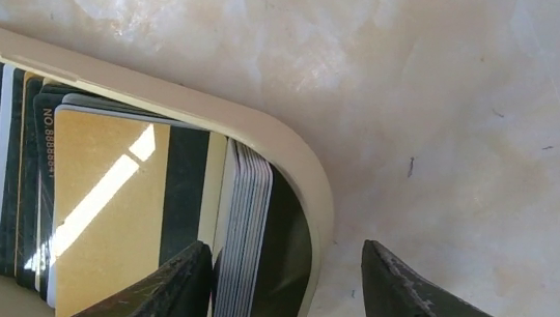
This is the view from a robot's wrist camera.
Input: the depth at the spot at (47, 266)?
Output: 6.6 in.
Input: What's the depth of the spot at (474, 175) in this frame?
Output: 5.9 in.
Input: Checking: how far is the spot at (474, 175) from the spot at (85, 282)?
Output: 5.6 in.
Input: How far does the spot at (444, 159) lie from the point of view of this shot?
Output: 5.9 in.
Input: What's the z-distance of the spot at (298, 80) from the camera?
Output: 6.2 in.
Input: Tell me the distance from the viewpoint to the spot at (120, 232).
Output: 6.2 in.
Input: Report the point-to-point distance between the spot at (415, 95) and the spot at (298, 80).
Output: 1.6 in.
